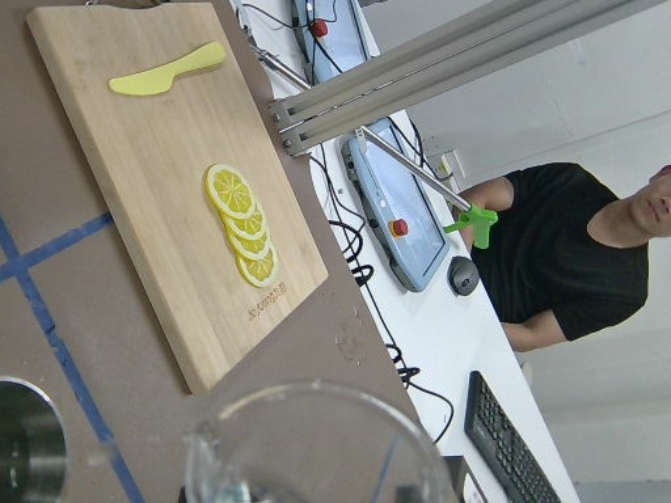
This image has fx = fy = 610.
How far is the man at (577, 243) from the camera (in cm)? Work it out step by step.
Physical size ≈ 45.1 cm
Endpoints: (561, 164), (595, 331)
Size in the image = √((595 - 561)² + (331 - 164)²) = 170 px
Depth = focal length × physical size / size in the image = 610 × 45.1 / 170 = 161.8 cm
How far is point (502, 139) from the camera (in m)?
2.43
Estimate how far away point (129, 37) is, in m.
0.54
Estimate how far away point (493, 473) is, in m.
1.10
